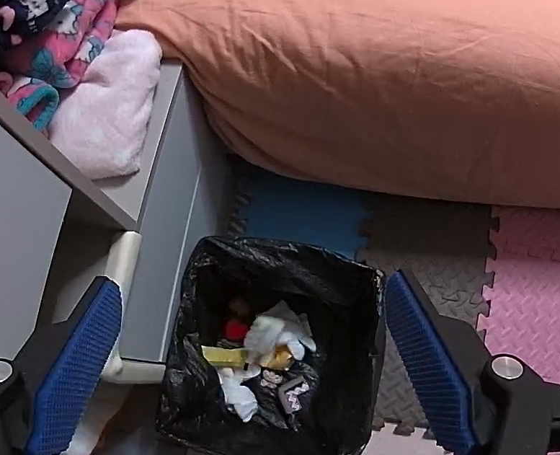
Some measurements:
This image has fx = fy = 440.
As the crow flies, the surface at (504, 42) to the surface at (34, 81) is 0.68 meters.
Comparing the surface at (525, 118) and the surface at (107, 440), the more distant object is the surface at (107, 440).
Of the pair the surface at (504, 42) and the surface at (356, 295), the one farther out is the surface at (356, 295).
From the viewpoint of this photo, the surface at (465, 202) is 0.94 meters away.
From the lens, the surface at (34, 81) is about 0.50 meters away.
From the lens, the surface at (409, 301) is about 0.11 meters away.
